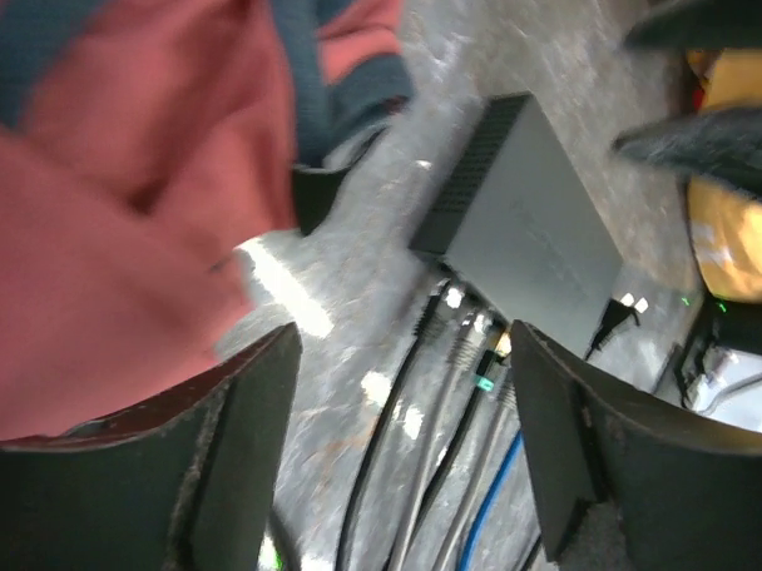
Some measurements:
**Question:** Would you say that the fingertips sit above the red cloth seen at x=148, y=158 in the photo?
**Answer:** no

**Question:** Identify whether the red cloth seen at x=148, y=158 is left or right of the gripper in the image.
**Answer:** left

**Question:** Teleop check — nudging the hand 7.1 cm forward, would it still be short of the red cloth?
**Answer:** no

